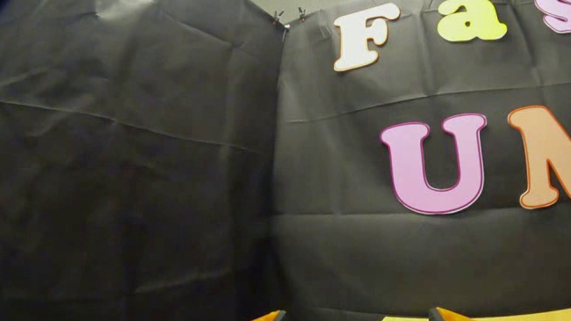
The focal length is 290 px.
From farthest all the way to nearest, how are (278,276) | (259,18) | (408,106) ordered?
(259,18) > (278,276) > (408,106)

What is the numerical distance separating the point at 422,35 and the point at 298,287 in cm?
103.8

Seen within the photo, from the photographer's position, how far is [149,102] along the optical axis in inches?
23.75

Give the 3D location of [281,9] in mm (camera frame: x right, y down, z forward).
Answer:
(-78, -892, 1267)

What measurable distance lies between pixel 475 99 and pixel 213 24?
859mm

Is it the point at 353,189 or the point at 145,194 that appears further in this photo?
the point at 353,189

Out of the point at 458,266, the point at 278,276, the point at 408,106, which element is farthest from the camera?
the point at 278,276

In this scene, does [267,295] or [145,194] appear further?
[267,295]

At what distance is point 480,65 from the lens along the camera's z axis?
60.1 cm

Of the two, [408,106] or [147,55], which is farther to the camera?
[408,106]

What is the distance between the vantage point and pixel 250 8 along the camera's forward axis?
1.015m

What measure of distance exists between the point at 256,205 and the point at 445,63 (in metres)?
0.765

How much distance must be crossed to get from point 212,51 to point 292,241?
0.745 metres

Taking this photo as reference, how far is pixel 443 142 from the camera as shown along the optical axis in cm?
64.3

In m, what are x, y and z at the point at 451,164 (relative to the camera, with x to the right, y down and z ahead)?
(0.420, 0.006, 0.619)

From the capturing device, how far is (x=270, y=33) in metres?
1.125

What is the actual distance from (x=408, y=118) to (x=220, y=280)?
731 millimetres

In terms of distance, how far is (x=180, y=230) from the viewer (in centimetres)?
61.2

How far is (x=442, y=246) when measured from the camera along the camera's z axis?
1.919 ft

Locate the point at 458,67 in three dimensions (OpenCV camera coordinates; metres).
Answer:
(0.474, -0.321, 0.646)

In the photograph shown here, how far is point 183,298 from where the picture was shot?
552 millimetres

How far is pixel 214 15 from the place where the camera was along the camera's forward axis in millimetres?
825

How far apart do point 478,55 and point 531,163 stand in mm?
387
